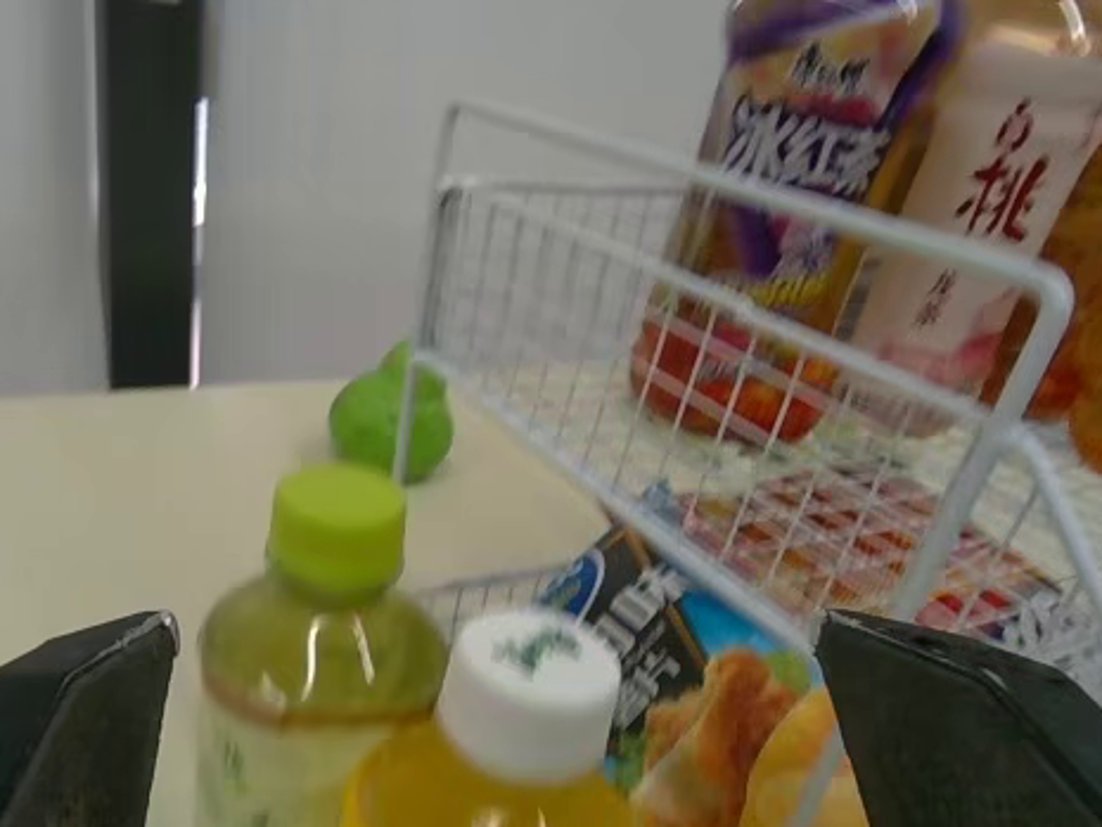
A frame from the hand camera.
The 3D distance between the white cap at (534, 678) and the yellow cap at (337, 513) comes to 2.6 inches.
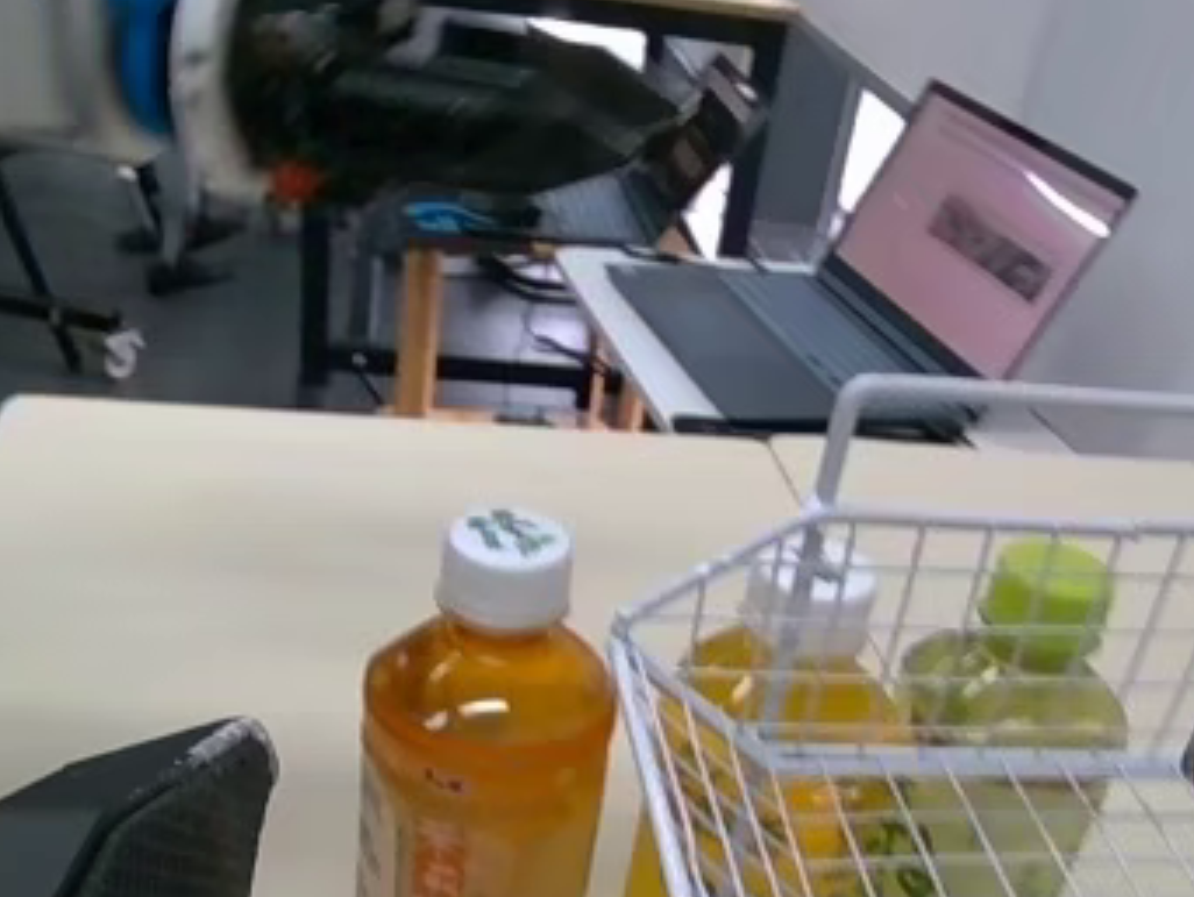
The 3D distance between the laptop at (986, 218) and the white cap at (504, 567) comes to 34.9 inches.
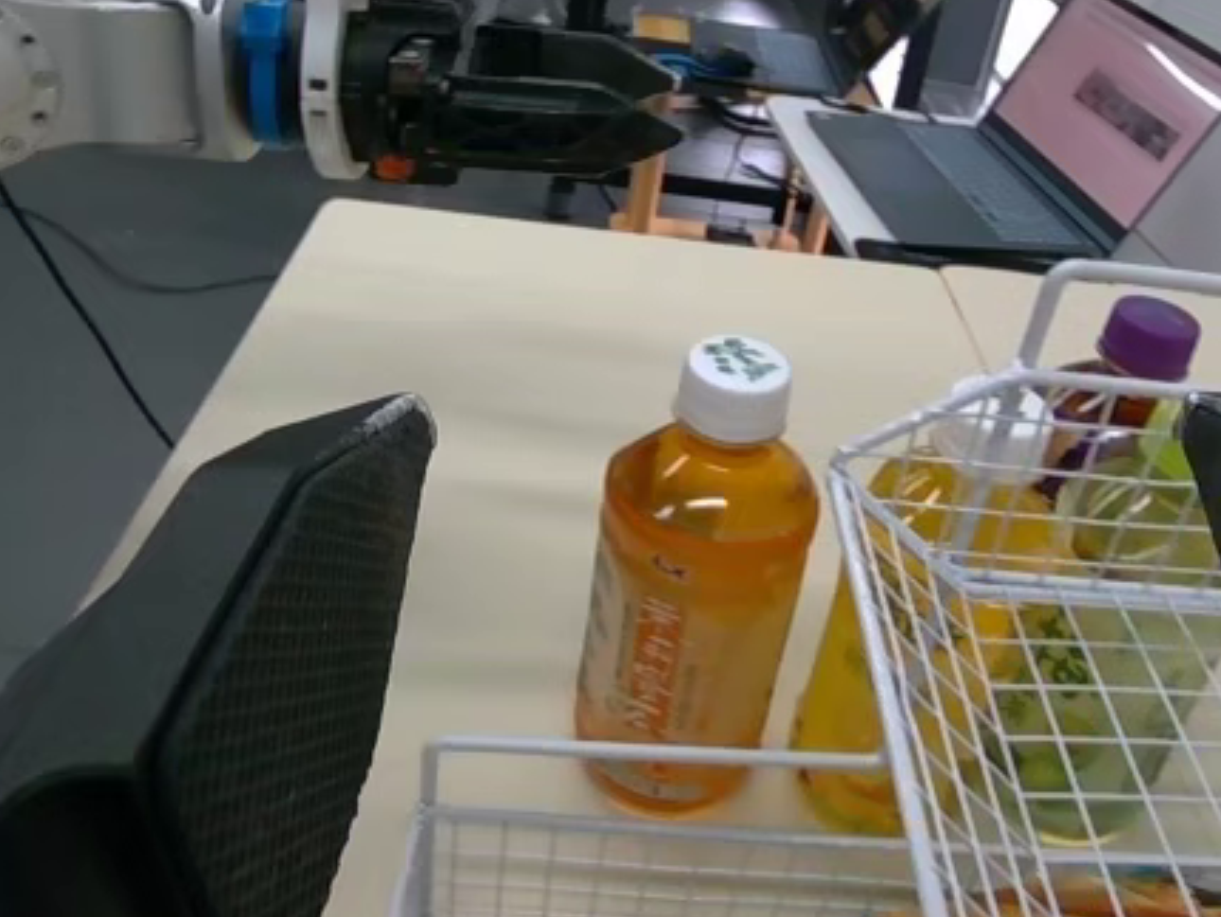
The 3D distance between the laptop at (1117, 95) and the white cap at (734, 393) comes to 34.7 inches.
